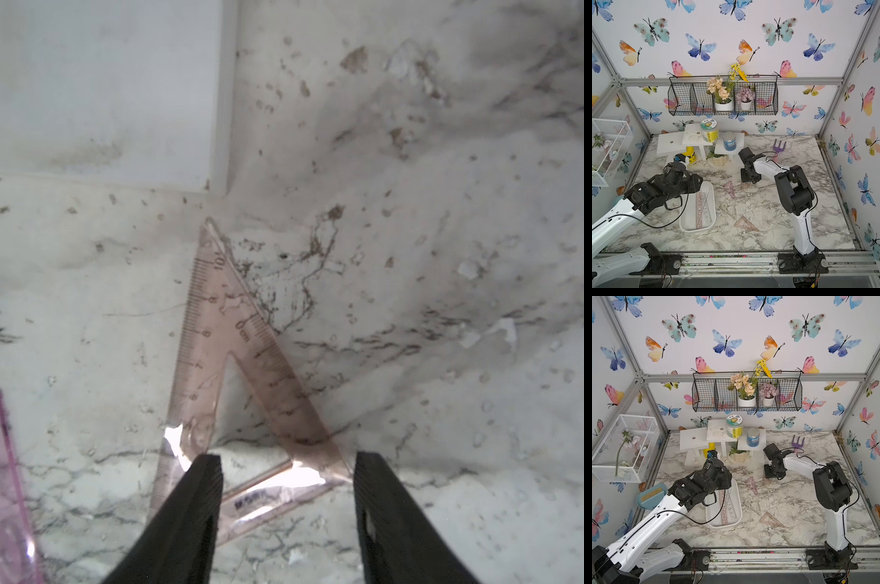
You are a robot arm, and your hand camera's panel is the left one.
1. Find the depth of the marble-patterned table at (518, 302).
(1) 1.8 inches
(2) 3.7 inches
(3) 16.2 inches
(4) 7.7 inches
2
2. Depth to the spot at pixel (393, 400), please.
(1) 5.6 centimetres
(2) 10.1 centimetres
2
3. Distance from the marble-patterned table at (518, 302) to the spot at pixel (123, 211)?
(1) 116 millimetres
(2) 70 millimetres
1
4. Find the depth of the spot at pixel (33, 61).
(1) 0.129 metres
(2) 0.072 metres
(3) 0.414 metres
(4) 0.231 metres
2
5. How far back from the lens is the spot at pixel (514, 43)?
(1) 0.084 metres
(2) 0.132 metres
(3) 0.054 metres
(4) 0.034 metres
1
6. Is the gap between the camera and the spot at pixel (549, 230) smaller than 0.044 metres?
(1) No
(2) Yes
1
